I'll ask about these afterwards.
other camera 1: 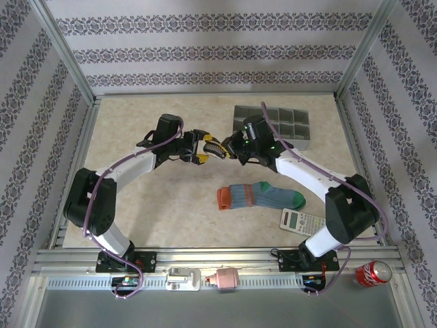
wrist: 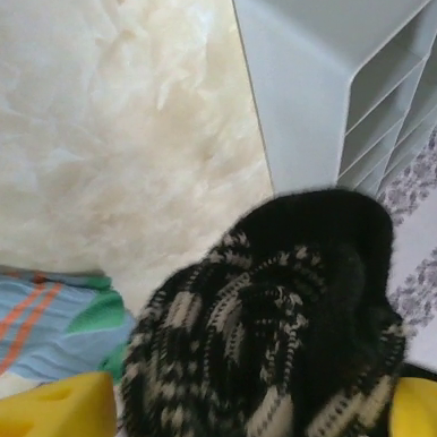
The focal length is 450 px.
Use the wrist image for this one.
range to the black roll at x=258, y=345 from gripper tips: 1.4 cm
